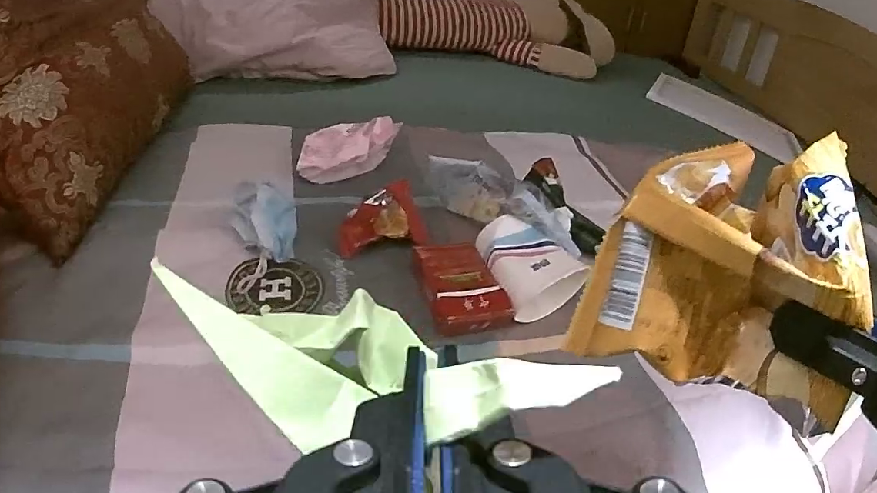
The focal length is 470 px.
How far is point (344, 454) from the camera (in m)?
0.08
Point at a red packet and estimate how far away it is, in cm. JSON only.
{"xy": [466, 298], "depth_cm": 37.1}
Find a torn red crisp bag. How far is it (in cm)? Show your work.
Position in the image: (389, 211)
Edge pixels: (341, 224), (417, 211)
Size in the image = √((417 - 341)² + (224 - 211)²) = 77 px
Actual size ≈ 7.2 cm
Depth = focal length × actual size / size in the image = 470 × 7.2 / 77 = 43.9 cm
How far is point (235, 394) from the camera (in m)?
0.29
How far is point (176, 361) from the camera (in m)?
0.30
